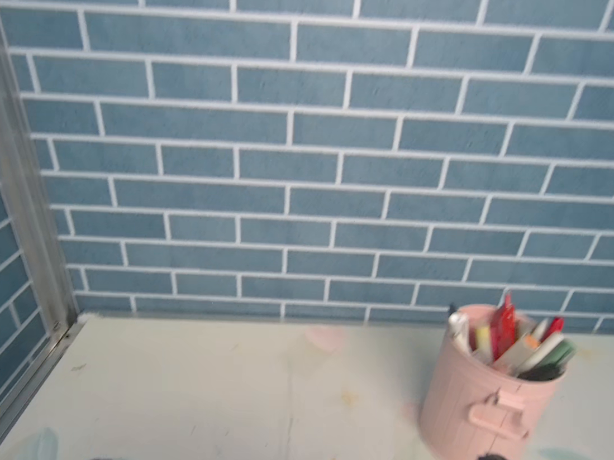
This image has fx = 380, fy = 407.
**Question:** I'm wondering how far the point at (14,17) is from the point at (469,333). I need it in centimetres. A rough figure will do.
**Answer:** Around 54 cm.

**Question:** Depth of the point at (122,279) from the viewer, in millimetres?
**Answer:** Looks like 517 mm.

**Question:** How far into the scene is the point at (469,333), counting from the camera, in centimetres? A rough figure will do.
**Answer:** It's about 35 cm away.

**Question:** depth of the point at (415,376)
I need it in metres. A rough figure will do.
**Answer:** Depth: 0.44 m.

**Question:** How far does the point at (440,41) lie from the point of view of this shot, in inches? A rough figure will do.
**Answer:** Roughly 16 in.

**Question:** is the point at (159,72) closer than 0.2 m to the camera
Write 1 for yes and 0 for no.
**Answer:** 0

